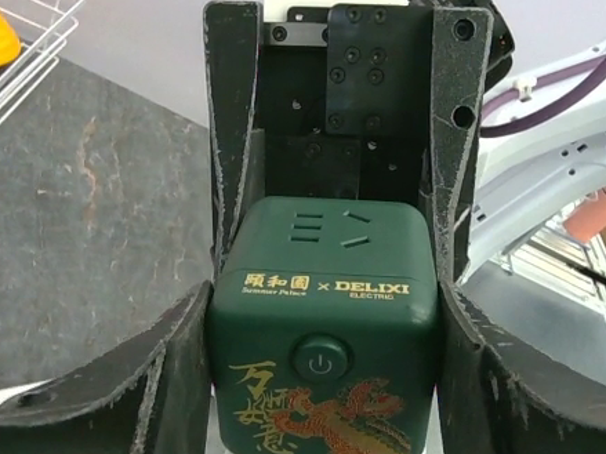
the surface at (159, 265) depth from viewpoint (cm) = 56
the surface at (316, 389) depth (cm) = 13
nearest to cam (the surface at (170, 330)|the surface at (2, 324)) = surface at (170, 330)
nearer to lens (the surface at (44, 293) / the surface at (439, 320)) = surface at (439, 320)
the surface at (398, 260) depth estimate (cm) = 14
